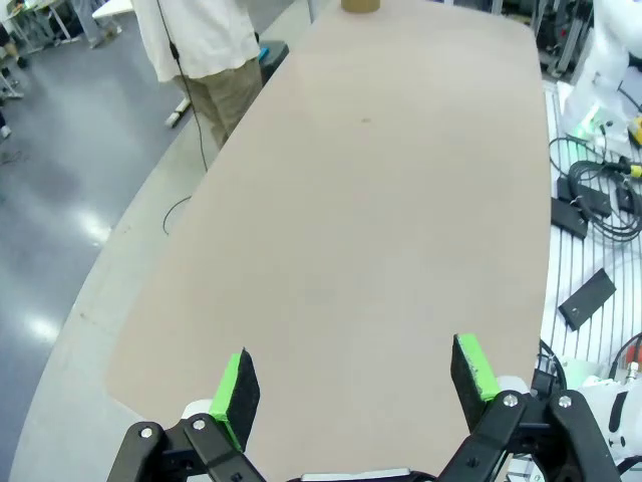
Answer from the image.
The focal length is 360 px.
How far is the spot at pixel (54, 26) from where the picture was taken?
Around 297.4 cm

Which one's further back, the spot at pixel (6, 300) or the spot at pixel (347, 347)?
The spot at pixel (6, 300)

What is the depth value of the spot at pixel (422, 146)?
Around 60.9 cm

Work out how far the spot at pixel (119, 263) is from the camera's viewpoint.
Around 161.9 cm

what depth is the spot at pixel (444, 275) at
Around 49.7 cm

